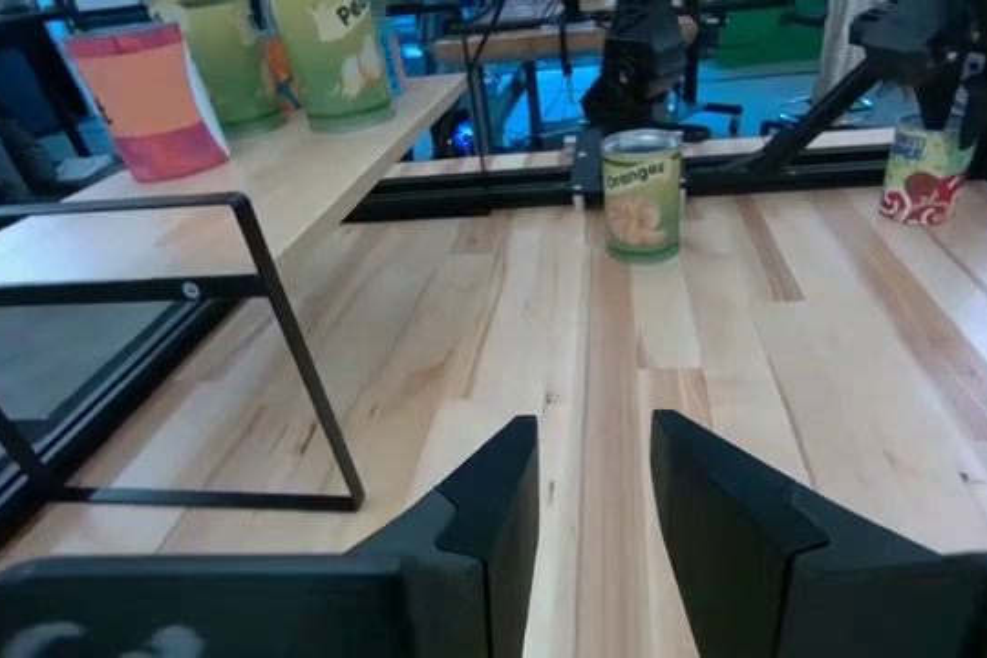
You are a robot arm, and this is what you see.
how to center the jaws on the can at (638, 152)? left or right, up or down, how much
Give it in m.
right 0.071; up 0.030
Approach-axis distance from fingertips to the can at (638, 152), please. Give it in m. Digits only.
0.413
